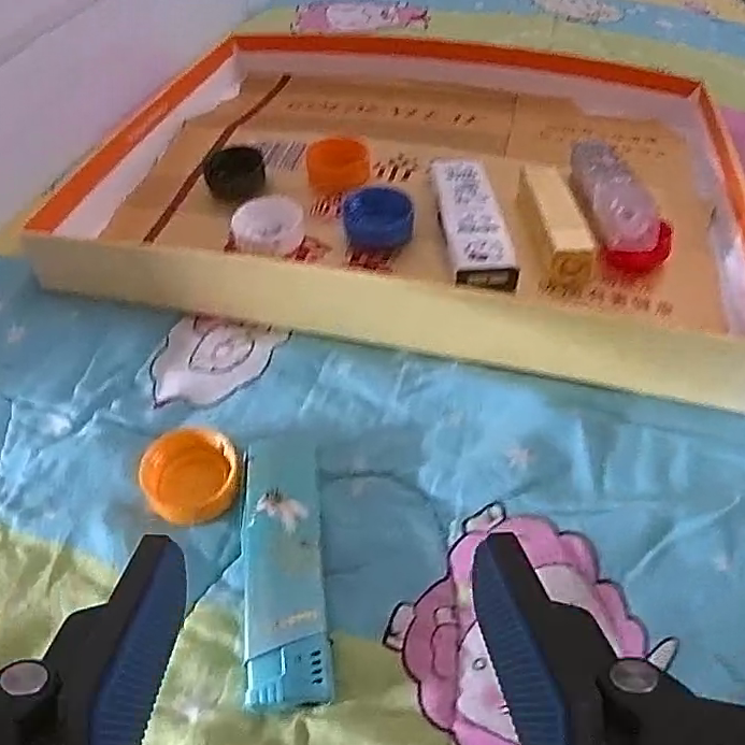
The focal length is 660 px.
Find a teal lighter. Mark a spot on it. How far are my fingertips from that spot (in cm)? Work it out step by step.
Where the fingertips would meet: at (339, 559), depth ≈ 12.9 cm
Teal lighter: at (289, 661), depth ≈ 15.7 cm
Ahead = object depth − fingertip depth = 15.7 − 12.9 = 2.8 cm
Right of the fingertips ≈ -1.2 cm
Down from the fingertips ≈ 3.6 cm
Distance = √(ahead² + right² + down²) = √(2.8² + (-1.2)² + 3.6²) = 4.7 cm
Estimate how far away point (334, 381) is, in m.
0.228
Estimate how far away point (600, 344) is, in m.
0.203
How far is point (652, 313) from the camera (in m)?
0.237
